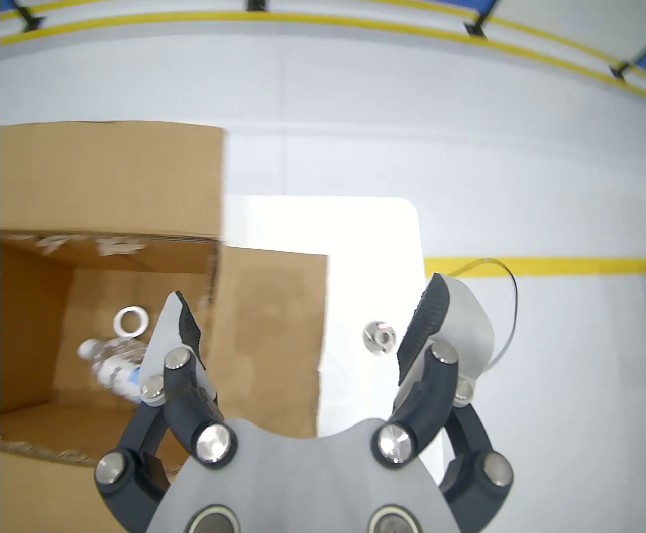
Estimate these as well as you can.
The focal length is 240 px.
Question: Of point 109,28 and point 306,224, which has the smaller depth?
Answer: Point 306,224

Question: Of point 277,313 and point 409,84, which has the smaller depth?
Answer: Point 277,313

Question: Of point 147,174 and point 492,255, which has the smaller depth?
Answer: Point 147,174

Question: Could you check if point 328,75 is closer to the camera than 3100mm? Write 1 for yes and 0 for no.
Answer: 1

